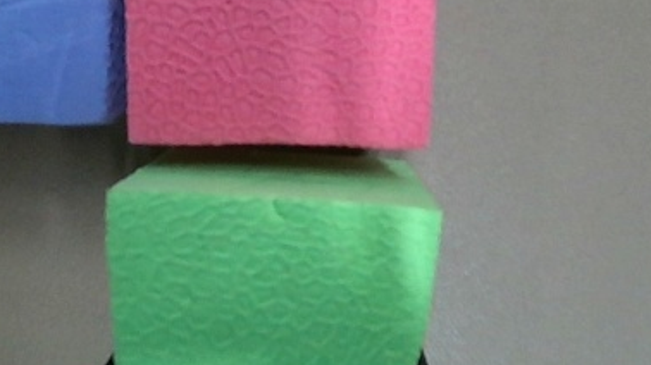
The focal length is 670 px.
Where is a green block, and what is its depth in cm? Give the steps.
Pixel: (271, 274)
Edge pixels: (115, 333), (423, 339)
Apparent span = √((423 − 115)² + (339 − 333)²) = 308 px
Physical span ≈ 5.6 cm
Depth = focal length × physical span / apparent span = 670 × 5.6 / 308 = 12.2 cm
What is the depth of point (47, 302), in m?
0.194
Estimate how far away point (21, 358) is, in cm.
19.6
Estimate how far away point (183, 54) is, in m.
0.127
